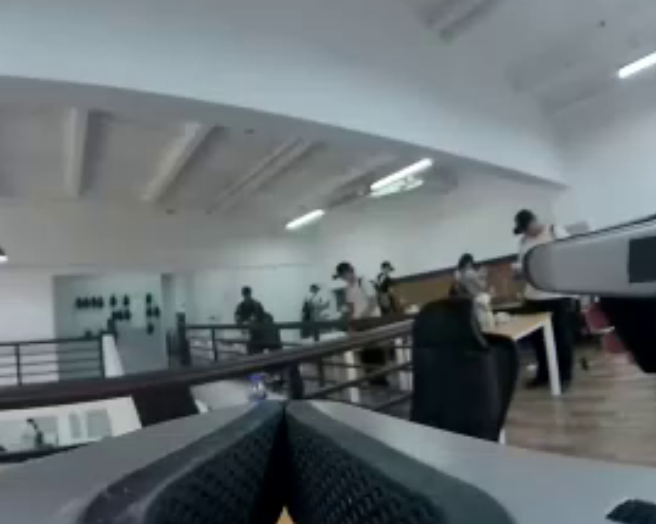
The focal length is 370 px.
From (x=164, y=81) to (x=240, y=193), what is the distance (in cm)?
485.4

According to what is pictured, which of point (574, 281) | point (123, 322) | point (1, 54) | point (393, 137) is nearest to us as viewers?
point (574, 281)

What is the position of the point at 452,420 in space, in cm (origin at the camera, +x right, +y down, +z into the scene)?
(45.3, 57.2, 128.3)

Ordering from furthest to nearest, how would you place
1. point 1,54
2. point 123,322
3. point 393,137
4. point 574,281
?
point 123,322
point 393,137
point 1,54
point 574,281

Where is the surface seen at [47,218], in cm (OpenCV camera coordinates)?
(-469.8, -65.5, 508.1)

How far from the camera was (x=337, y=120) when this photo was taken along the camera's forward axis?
82.93 inches

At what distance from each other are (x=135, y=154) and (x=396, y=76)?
414.4cm

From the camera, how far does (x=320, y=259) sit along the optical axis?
657.4 centimetres

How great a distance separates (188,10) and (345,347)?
6.527ft

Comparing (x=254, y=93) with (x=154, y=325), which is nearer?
(x=254, y=93)

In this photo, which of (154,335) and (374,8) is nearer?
(374,8)

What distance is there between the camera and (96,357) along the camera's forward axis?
18.226 ft

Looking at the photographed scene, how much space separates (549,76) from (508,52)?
3.042 feet

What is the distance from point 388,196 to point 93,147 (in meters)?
4.931

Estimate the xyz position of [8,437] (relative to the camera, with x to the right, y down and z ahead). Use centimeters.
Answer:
(-452.9, 275.0, 398.3)

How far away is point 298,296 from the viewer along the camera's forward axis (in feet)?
20.961

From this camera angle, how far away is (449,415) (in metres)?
1.293

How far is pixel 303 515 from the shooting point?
0.098 m

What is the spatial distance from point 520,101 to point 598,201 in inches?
70.24

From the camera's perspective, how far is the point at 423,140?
2625mm

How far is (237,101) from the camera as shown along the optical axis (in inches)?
66.69

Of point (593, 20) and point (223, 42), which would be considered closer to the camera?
point (223, 42)

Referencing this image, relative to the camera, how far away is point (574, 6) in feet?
9.649
